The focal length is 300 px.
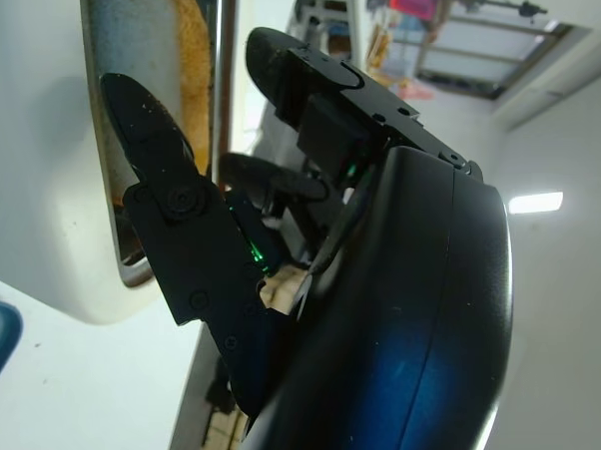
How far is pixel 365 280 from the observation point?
58mm

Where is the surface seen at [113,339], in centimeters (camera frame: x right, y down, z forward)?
(-23.6, 14.5, 37.9)

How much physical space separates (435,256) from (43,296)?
0.464 feet

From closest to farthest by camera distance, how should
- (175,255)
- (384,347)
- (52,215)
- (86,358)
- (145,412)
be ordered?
(384,347)
(175,255)
(52,215)
(86,358)
(145,412)

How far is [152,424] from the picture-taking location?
0.57 metres

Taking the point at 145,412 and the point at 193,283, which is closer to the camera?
the point at 193,283

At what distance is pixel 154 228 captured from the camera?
7.6cm

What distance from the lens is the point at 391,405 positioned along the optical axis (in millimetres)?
50

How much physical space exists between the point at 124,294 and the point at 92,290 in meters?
0.02

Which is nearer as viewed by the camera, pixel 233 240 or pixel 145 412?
pixel 233 240

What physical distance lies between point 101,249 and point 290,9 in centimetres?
61.8

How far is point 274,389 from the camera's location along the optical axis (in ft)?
0.20

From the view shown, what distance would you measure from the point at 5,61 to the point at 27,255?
2.61 inches

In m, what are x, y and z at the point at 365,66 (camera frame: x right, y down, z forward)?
(0.328, -0.796, 1.479)

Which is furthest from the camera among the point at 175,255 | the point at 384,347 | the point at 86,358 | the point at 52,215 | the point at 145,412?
the point at 145,412

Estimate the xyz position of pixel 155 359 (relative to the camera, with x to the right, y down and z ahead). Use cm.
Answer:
(-23.8, 22.0, 49.4)

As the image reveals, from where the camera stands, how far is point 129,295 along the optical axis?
0.14 m

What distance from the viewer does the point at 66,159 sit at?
0.09 meters

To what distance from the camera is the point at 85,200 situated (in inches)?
4.03

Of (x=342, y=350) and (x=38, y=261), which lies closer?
(x=342, y=350)

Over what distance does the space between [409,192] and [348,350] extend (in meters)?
0.04

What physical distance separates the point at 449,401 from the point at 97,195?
0.12 metres

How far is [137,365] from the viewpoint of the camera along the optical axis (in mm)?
451
